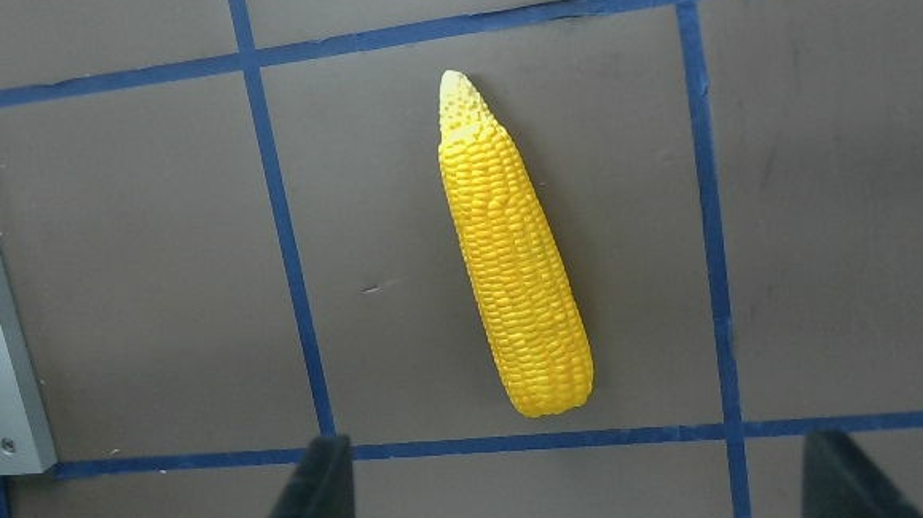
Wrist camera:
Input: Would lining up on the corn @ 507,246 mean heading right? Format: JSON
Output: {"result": false}
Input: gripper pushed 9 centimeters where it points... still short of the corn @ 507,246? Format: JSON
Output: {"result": true}
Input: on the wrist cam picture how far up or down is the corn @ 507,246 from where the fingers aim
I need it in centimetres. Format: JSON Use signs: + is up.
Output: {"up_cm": 0.6}
